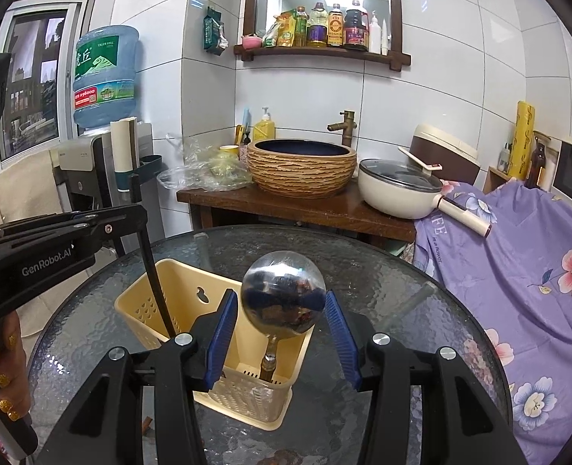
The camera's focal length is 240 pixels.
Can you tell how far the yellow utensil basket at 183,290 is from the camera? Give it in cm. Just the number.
20.0
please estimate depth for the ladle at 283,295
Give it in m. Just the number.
0.110
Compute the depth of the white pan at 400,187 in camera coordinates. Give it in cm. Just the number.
57.2
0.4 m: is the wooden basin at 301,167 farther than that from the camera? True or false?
True
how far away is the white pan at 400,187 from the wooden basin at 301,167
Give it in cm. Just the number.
27.9
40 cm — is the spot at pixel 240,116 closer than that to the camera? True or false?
False
